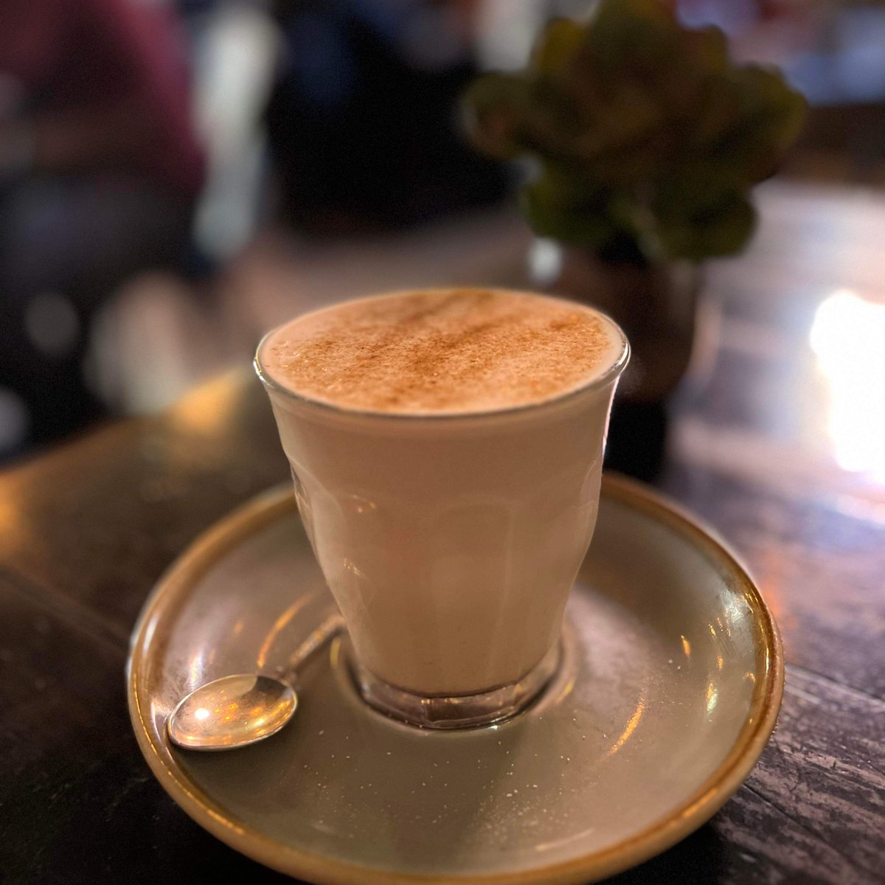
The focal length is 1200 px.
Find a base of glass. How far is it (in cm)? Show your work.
Location: (457, 703)
Edges: (367, 703), (539, 692)
Size in pixels = √((539 - 367)² + (703 - 692)²) = 172 px
Actual size ≈ 4.3 cm
Depth = focal length · actual size / size in pixels = 1200 · 4.3 / 172 = 30.0 cm
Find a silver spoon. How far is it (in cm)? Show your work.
Location: (243, 703)
Edges: (177, 745), (341, 627)
Size in pixels = √((341 - 177)² + (745 - 627)²) = 202 px
Actual size ≈ 4.8 cm
Depth = focal length · actual size / size in pixels = 1200 · 4.8 / 202 = 28.5 cm
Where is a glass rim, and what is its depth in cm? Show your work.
Location: (451, 416)
Edges: (268, 389), (624, 368)
Size in pixels = √((624 - 268)² + (389 - 368)²) = 357 px
Actual size ≈ 7.7 cm
Depth = focal length · actual size / size in pixels = 1200 · 7.7 / 357 = 25.9 cm
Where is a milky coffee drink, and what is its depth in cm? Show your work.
Location: (447, 476)
Edges: (436, 292), (454, 717)
Size in pixels = √((454 - 436)² + (717 - 292)²) = 425 px
Actual size ≈ 9.9 cm
Depth = focal length · actual size / size in pixels = 1200 · 9.9 / 425 = 28.0 cm
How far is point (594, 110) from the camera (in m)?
0.378
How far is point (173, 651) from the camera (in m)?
0.302
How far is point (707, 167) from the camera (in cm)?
37.8
